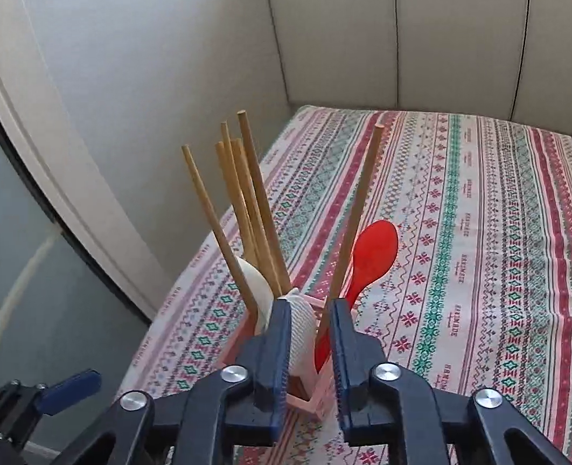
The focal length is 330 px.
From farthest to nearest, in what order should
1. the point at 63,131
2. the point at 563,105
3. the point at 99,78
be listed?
the point at 563,105
the point at 99,78
the point at 63,131

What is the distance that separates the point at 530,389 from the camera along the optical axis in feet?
0.74

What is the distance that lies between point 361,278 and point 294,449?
176mm

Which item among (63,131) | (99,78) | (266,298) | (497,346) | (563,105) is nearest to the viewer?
(266,298)

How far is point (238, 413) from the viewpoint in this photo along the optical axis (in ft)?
0.23

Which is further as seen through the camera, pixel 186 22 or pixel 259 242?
pixel 186 22

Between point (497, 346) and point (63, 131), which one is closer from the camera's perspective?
point (497, 346)

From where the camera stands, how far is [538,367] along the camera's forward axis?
0.24m

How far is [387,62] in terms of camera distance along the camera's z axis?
0.91 meters

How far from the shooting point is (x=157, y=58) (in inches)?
21.77

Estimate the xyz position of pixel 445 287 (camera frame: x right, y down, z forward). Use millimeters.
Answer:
(175, 62, 331)

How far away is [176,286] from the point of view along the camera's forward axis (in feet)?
1.29

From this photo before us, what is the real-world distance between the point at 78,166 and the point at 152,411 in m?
0.36

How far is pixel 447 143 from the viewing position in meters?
0.49

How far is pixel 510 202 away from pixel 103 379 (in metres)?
0.65

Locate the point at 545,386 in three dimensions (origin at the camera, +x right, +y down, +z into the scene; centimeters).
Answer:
(25.0, 15.4, 22.3)

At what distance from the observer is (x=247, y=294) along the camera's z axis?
0.23 meters

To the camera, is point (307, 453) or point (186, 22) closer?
point (307, 453)

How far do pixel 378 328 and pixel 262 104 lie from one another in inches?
33.98

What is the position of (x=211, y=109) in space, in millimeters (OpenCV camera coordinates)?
(-187, -299, 759)

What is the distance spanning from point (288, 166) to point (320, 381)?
1.237ft

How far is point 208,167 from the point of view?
2.601 feet

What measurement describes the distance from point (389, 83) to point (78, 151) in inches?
37.46
